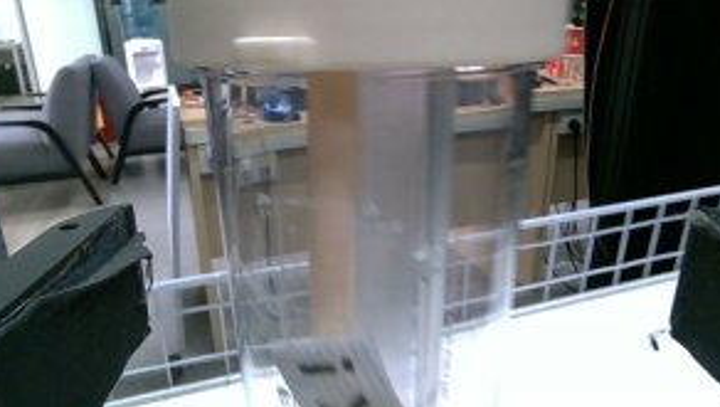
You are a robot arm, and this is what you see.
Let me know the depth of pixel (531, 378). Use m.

About 0.241 metres.

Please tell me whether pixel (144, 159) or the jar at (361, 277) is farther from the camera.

Pixel (144, 159).

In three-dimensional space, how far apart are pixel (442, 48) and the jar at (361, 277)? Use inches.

About 1.9 inches.

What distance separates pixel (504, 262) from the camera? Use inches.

About 4.8 inches.

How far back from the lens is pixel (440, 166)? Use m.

About 0.106 metres.

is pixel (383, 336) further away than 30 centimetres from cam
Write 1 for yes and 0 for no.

0

